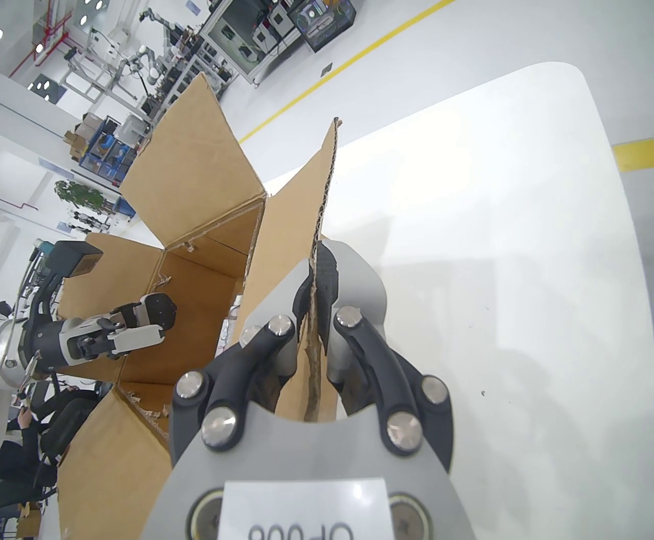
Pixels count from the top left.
Prompt: Looking at this photo, what's the depth of pixel [96, 60] (feet)? Tell me briefly.
Response: Approximately 14.7 feet.

Prompt: Depth to pixel [68, 175], please. I need it in feet. Tell me briefly.
Response: Roughly 17.1 feet from the viewpoint.

Prompt: From the camera, how far is pixel [91, 181] (feet)? Tell me briefly.
Response: 17.6 feet, roughly.

Prompt: If I'm looking through this camera, how far away is pixel [393, 173] (feet)? Tell me briefly.
Response: Around 1.2 feet.

Prompt: Estimate depth: pixel [444, 72]. I need it in feet. Tell me briefly.
Response: 3.9 feet from the camera.

